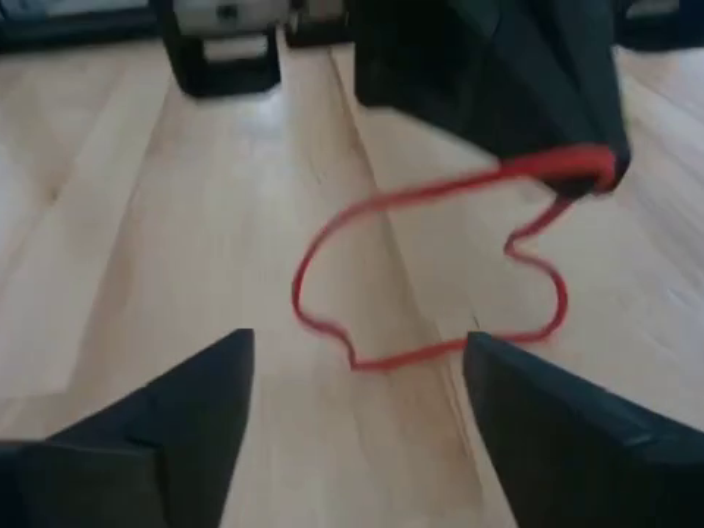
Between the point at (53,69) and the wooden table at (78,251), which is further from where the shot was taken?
the point at (53,69)
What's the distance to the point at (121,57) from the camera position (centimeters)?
43.5 cm
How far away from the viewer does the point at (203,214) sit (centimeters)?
24.9 cm
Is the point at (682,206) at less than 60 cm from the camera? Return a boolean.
true
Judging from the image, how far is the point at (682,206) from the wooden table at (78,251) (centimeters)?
30.2 cm
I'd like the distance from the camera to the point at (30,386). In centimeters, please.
17.2 cm
